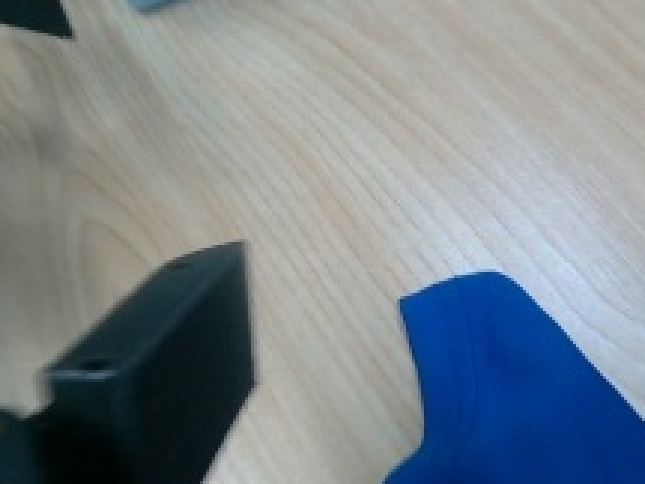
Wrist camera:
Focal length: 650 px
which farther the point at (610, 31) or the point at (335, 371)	point at (610, 31)
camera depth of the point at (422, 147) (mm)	239
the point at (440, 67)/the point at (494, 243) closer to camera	point at (494, 243)
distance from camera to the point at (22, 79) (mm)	306
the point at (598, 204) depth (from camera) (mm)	210
